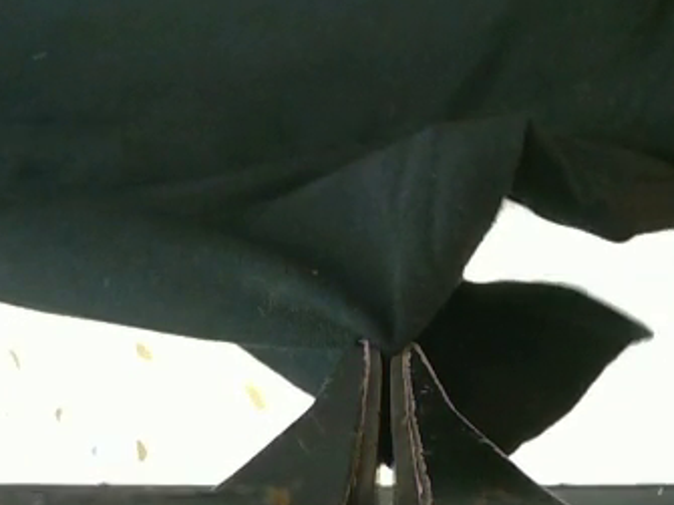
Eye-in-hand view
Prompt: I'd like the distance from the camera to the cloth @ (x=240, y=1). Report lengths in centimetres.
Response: 32

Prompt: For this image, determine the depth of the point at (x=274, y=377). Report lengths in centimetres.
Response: 39

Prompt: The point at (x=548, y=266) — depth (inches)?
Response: 11

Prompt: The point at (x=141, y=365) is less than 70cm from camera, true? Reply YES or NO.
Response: YES

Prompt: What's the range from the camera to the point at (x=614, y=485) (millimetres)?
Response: 300

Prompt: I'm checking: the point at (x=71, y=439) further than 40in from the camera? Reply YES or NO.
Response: NO

